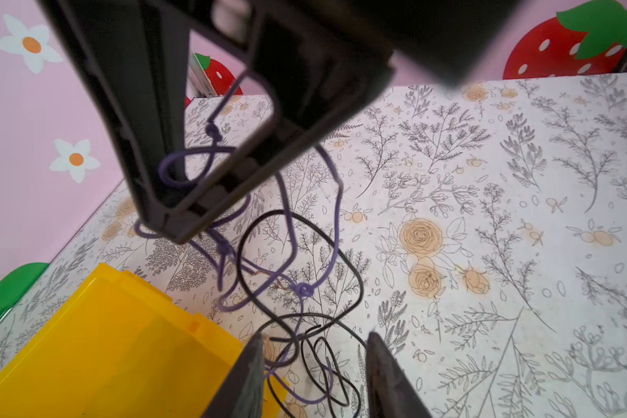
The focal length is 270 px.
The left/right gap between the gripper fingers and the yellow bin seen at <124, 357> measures 177 millimeters left.
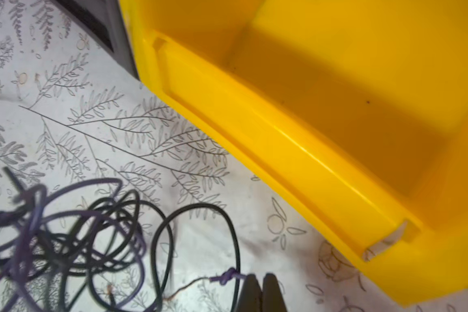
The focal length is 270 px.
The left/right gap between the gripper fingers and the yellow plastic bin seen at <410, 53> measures 60 millimeters right.
